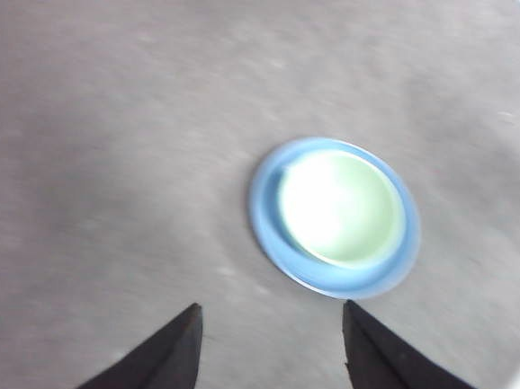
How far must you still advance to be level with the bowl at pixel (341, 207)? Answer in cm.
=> Roughly 37 centimeters.
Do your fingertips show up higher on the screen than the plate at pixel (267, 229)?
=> No.
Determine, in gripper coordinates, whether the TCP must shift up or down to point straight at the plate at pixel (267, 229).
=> It's down in the gripper's frame.
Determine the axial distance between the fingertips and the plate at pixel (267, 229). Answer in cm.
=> About 31 centimeters along the axis.
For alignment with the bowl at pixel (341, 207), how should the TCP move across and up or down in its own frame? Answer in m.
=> Go 0.08 meters to the right and 0.09 meters down.
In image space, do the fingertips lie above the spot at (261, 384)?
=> Yes.
